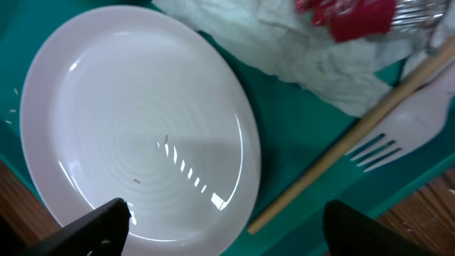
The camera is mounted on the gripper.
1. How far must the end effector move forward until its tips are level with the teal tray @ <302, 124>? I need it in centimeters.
about 6.0 cm
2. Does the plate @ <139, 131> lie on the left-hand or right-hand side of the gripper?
left
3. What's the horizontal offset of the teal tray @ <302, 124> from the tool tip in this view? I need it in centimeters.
4.8 cm to the right
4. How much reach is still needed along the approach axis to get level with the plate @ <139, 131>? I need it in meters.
about 0.084 m
